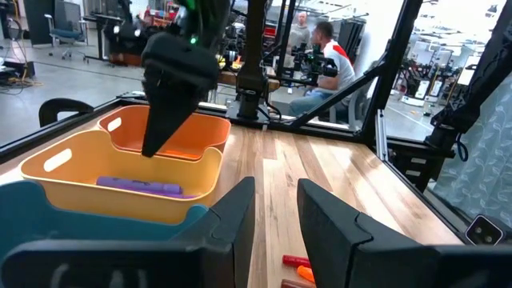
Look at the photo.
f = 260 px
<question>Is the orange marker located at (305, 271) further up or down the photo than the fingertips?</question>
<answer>down</answer>
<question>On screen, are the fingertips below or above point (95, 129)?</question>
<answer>below</answer>
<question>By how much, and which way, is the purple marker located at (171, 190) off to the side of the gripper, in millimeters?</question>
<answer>134 millimeters left</answer>
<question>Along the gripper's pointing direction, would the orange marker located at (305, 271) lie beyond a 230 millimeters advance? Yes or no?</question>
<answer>no</answer>
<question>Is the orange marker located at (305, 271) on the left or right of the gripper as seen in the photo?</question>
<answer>right</answer>
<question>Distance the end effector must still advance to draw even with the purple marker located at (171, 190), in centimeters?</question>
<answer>22.7 centimeters</answer>
